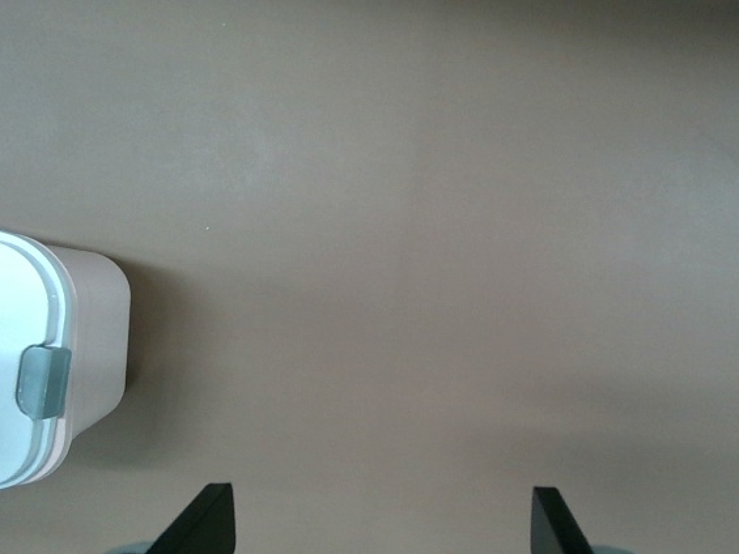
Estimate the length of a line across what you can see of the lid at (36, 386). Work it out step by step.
Physical span ≈ 20.8 cm
Endpoints: (36, 243), (36, 472)
Span in pixels = 472 - 243 = 229 px
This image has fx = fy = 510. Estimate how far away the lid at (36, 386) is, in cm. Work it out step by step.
Depth = focal length · physical span / span in pixels = 510 · 20.8 / 229 = 46.3 cm
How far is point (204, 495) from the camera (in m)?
0.142
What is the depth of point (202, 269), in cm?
58.3
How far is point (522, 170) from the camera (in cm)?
56.1
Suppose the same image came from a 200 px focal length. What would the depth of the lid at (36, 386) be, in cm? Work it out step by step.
Depth = focal length · physical span / span in pixels = 200 · 20.8 / 229 = 18.2 cm
